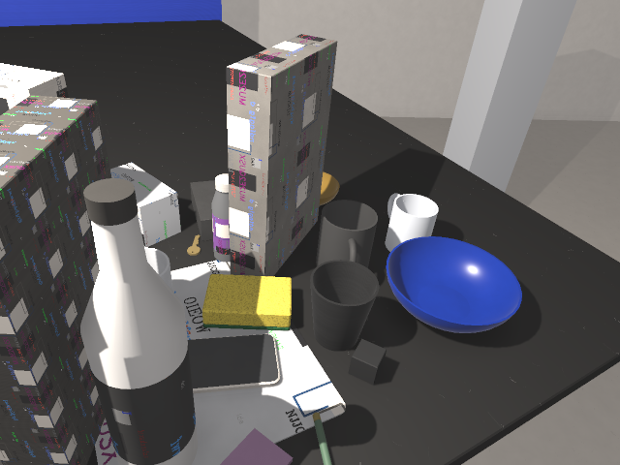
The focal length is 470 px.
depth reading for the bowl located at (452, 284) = 28.0 inches
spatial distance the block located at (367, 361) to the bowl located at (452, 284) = 9.3 inches
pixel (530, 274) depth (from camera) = 29.7 inches
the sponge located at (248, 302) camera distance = 23.7 inches
